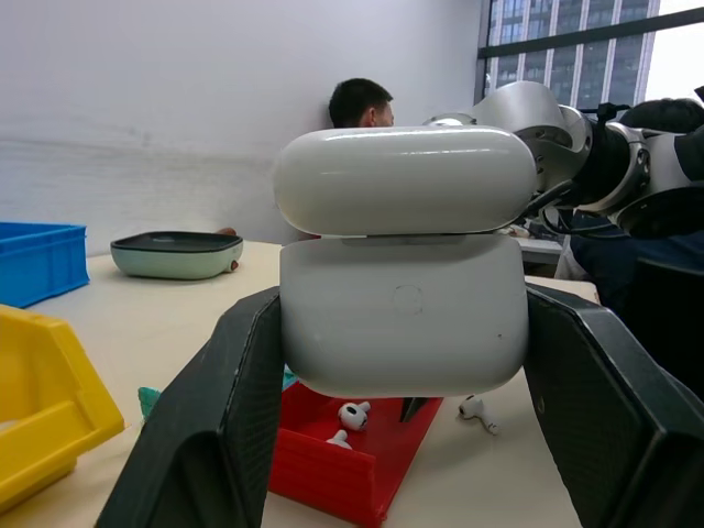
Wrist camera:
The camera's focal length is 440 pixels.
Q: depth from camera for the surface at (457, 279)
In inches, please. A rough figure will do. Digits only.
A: 3
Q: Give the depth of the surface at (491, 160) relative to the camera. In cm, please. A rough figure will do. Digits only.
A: 8
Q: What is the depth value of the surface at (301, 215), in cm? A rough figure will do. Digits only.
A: 8
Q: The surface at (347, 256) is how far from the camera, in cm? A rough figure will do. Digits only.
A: 9
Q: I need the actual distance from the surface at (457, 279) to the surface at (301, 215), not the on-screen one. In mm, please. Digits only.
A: 33
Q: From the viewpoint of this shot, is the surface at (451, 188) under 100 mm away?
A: yes
